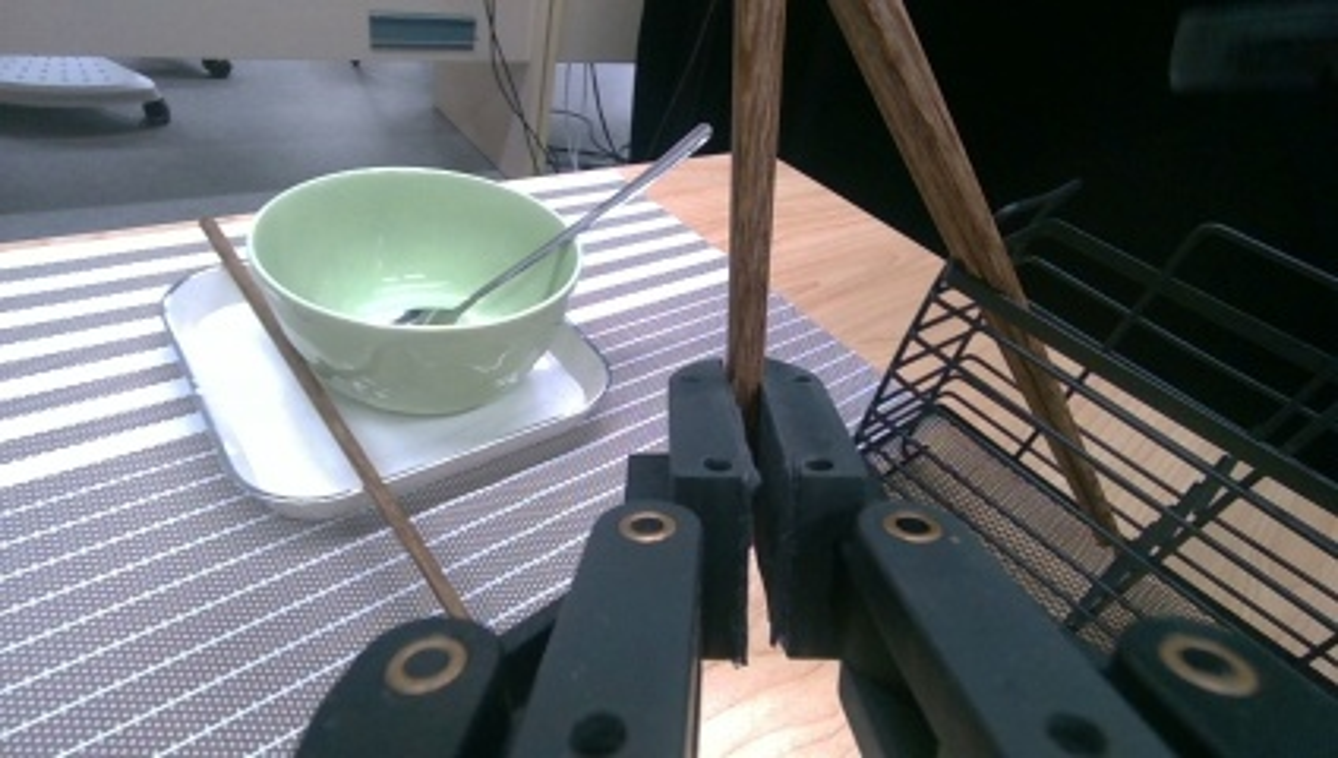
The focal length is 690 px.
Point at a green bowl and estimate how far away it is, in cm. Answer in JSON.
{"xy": [377, 241], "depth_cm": 30.5}
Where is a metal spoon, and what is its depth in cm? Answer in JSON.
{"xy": [563, 238], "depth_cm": 29.0}
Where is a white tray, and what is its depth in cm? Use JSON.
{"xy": [282, 450], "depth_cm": 25.5}
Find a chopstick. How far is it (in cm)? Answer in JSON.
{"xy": [386, 503], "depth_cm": 22.1}
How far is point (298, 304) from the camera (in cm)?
22.1
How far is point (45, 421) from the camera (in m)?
0.245
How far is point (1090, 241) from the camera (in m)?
0.252
